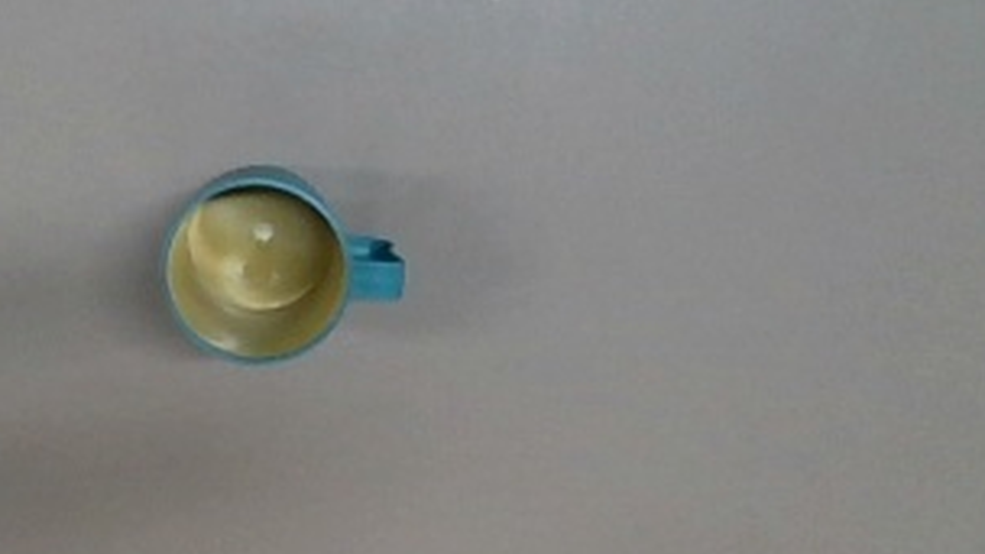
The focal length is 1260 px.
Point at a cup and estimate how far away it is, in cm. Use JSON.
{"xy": [260, 264], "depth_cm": 61.6}
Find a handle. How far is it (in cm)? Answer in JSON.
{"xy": [377, 270], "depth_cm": 60.1}
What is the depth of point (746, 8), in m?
0.611
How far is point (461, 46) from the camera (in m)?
0.615
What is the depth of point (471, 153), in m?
0.624
